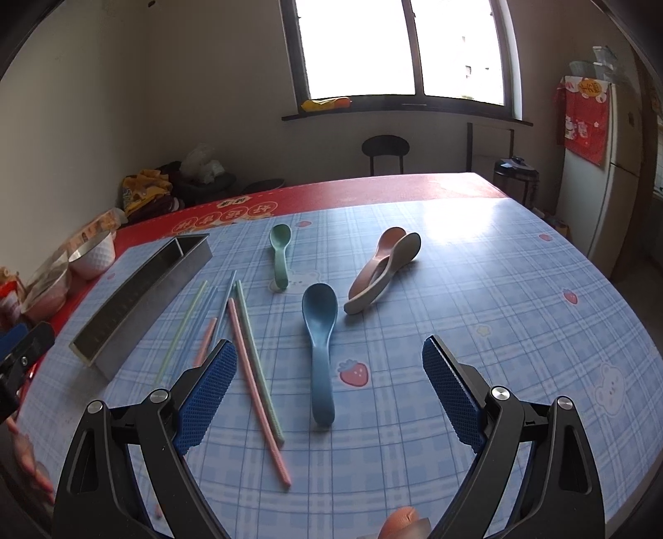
Compute the depth difference, the spot at pixel (214,86) minus the spot at pixel (341,278).
[a] 200.3 cm [b] 68.5 cm [c] 117.1 cm [d] 342.5 cm
[b]
Estimate the camera's range to the spot at pixel (185,207).
[a] 221.0 cm [b] 104.8 cm [c] 982.7 cm [d] 466.1 cm
[b]
Give the depth of the spot at pixel (305,109) relative to the camera.
[a] 111.9 cm [b] 75.2 cm
[a]
Measure how far the spot at pixel (185,207) and the spot at pixel (305,109) are from each other.
[a] 35.1 cm [b] 77.2 cm
[b]
Compute the depth of the spot at pixel (345,343) in camera coordinates.
[a] 49.4 cm [b] 23.4 cm
[b]
Is the spot at pixel (346,495) more in the foreground than the spot at pixel (502,123)?
[a] No [b] Yes
[b]
